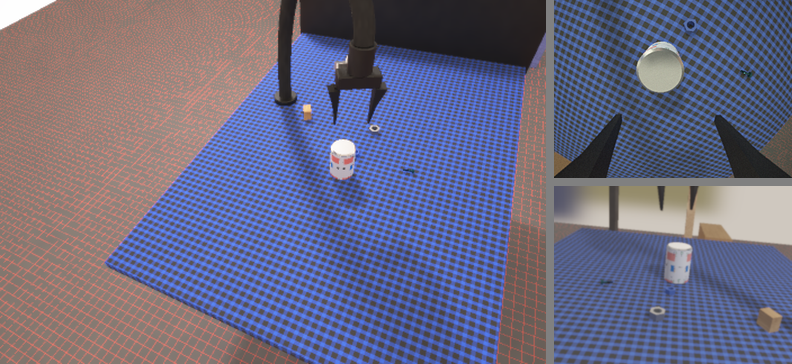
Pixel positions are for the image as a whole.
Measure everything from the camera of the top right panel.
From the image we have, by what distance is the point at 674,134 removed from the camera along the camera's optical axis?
0.410 metres

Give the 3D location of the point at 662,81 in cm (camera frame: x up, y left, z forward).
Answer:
(1.1, 1.6, 22.7)

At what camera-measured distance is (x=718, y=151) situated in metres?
0.450

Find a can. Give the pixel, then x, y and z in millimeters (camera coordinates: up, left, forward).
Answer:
(660, 68), at (31, 18, 218)

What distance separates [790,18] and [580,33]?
0.548m

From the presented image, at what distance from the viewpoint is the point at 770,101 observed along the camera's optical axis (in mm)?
382

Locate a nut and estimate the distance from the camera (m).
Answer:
[694, 24], 0.285 m

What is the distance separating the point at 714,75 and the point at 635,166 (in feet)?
1.336

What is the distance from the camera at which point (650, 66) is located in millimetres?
216

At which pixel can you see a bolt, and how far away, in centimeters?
(748, 74), 33.5 centimeters

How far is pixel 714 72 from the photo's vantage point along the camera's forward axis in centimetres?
34.0

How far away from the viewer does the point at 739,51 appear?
321 millimetres

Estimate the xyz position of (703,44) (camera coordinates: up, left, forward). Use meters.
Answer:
(0.097, -0.068, 0.313)

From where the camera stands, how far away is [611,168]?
1.572 feet

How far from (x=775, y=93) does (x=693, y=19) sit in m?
0.321

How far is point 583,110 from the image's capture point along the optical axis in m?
0.371

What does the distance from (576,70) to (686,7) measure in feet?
1.021
